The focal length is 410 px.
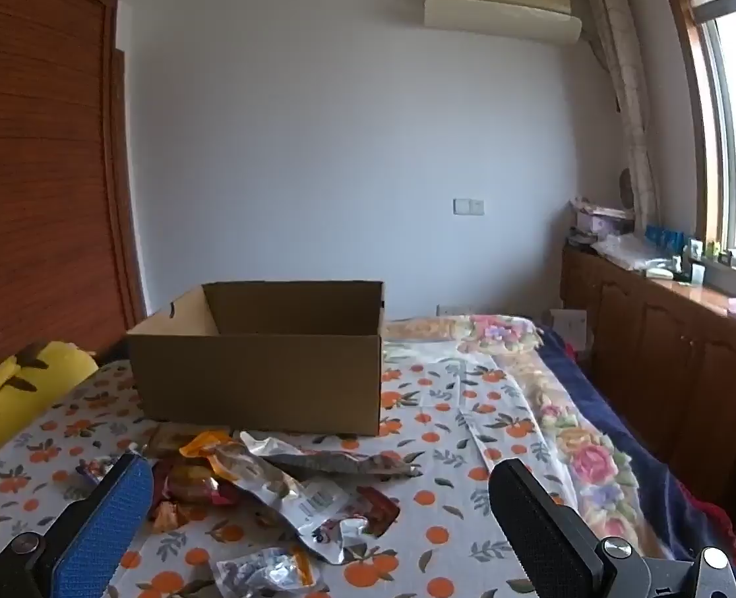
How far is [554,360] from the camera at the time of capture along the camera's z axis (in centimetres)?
121.9

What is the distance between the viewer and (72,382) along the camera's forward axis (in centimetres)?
64.2

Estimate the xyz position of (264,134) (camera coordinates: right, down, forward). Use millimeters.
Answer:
(-549, -932, 2084)

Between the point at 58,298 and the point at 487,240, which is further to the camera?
the point at 487,240

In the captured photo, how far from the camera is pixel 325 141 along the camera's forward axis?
209.9 centimetres

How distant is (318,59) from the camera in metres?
1.964

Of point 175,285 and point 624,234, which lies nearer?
point 624,234

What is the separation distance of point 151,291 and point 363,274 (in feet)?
4.437

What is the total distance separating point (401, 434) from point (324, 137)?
6.444 ft

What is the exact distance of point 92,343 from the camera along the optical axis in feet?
3.483

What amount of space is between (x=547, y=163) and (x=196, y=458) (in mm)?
2325

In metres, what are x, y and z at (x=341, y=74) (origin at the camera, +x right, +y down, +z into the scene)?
(-0.113, -1.243, 1.990)

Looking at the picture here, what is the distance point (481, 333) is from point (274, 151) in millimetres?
1478

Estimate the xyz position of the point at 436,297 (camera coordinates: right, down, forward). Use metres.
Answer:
(0.394, -0.011, 2.324)

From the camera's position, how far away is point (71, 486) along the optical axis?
0.314 metres

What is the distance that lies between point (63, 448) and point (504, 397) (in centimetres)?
58.7

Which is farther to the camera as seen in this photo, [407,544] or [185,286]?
[185,286]

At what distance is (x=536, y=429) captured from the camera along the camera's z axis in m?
0.446

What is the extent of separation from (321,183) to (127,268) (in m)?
1.193

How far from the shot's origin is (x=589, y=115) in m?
1.993

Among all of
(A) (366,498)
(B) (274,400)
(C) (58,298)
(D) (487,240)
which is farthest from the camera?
(D) (487,240)

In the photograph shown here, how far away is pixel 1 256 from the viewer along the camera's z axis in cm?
68.1

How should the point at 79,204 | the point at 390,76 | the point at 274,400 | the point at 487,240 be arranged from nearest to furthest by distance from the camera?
the point at 274,400 < the point at 79,204 < the point at 390,76 < the point at 487,240
